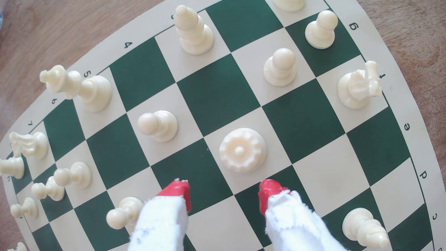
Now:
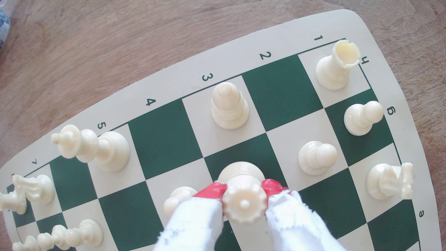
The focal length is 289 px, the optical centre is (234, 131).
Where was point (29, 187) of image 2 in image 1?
[24, 142]
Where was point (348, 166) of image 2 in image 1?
[316, 76]
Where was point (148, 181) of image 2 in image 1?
[129, 113]
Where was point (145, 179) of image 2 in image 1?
[126, 111]
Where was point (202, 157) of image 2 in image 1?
[175, 82]
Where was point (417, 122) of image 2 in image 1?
[384, 37]
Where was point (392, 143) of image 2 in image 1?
[360, 55]
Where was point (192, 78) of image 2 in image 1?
[162, 18]
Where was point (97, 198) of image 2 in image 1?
[85, 139]
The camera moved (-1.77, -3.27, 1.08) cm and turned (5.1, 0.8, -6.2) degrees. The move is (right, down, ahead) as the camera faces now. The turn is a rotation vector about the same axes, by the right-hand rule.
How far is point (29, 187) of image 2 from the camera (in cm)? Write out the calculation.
Match in image 1: (24, 142)
Lens distortion: too large to triangulate
Depth ≈ 13.9 cm
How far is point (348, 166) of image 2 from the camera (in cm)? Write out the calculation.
Match in image 1: (316, 76)
Lens distortion: too large to triangulate
Depth ≈ 15.5 cm
